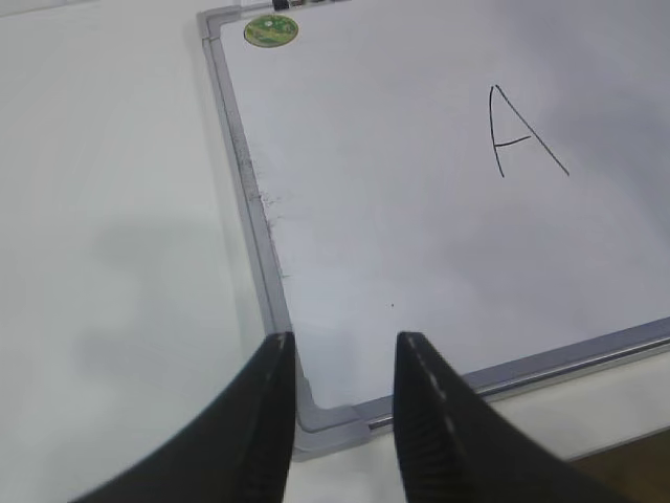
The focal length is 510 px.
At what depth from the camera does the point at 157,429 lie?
31.1cm

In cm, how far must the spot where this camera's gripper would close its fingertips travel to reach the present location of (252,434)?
4.6

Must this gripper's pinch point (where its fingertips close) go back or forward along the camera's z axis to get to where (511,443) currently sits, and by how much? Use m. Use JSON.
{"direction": "back", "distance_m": 0.045}

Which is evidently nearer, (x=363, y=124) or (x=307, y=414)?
(x=307, y=414)

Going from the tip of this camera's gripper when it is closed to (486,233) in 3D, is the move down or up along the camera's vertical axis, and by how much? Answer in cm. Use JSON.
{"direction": "up", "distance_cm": 3.6}

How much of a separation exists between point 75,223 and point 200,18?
27.3 cm

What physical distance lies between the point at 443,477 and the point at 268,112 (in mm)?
437

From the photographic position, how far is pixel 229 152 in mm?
453

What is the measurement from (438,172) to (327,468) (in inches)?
9.69

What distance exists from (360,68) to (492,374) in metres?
0.321

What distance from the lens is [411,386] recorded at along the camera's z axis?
3.80 inches

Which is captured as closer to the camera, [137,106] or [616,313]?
[616,313]

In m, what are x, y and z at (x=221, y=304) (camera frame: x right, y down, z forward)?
(-0.080, 0.049, 0.362)

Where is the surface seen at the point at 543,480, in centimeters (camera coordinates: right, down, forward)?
(2.6, 3.1, 6.5)

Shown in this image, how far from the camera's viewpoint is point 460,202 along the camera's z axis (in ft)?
1.343

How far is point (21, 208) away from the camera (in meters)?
0.421

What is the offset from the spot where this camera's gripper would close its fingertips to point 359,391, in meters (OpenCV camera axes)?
(0.013, 0.062, 0.200)

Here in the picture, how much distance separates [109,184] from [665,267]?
0.434m

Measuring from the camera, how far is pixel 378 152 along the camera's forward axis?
0.445 metres

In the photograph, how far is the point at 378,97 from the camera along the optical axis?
0.486m

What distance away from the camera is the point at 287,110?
479 mm

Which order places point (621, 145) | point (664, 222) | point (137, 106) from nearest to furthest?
1. point (664, 222)
2. point (621, 145)
3. point (137, 106)

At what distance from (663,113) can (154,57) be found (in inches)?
19.38

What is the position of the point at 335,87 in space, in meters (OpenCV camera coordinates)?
(0.001, -0.141, 0.495)

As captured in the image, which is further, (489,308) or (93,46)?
(93,46)

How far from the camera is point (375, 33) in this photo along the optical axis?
54.0cm

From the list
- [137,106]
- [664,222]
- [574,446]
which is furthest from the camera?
[137,106]
